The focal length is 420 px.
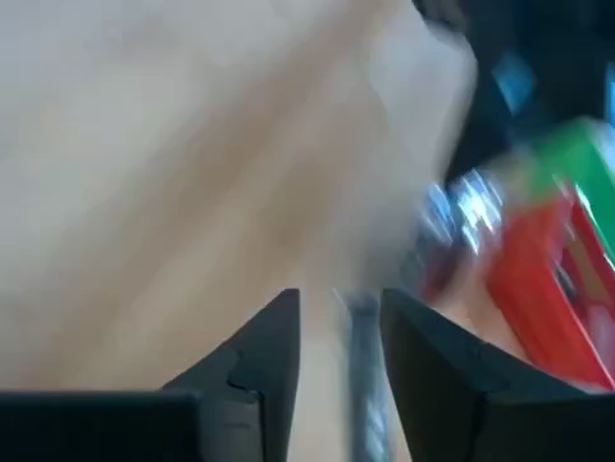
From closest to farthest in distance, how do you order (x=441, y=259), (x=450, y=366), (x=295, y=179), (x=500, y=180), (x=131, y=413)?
(x=131, y=413) → (x=450, y=366) → (x=295, y=179) → (x=441, y=259) → (x=500, y=180)

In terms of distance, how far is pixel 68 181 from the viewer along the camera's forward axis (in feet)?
0.499

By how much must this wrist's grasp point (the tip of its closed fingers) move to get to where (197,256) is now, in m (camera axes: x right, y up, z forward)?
(-0.058, 0.009, 0.070)

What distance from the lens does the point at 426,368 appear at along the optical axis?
76 millimetres

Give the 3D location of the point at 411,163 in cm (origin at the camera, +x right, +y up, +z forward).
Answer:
(7.6, 4.9, 30.3)

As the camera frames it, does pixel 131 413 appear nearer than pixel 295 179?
Yes

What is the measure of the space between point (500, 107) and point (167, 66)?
151mm

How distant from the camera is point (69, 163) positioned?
154 mm

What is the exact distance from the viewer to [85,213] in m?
0.153

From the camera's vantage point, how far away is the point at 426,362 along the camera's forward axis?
76 millimetres

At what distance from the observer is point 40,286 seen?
140 millimetres

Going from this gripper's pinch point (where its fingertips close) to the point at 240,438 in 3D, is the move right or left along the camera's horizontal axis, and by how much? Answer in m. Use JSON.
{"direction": "left", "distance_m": 0.018}

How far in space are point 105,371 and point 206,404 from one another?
13.4cm

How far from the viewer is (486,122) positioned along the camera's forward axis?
0.617 ft

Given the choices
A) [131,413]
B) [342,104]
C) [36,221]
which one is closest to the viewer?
[131,413]

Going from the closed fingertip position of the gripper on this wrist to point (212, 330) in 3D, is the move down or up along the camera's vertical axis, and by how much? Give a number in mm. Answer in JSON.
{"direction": "down", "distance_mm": 22}

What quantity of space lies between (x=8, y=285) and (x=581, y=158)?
50.3 cm

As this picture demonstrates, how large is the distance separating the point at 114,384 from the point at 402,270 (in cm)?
18.0

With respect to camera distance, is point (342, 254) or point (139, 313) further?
point (342, 254)

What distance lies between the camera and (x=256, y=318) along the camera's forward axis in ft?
0.276

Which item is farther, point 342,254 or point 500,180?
point 500,180

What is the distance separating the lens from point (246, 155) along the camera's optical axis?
0.207 m

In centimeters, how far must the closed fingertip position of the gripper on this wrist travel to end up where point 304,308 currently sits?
10.4

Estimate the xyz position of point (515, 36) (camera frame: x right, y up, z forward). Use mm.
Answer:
(90, 84, 178)

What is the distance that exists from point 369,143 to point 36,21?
0.615ft

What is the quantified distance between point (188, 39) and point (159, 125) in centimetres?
5.0

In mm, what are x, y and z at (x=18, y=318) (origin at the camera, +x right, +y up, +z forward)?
(-94, -29, 134)
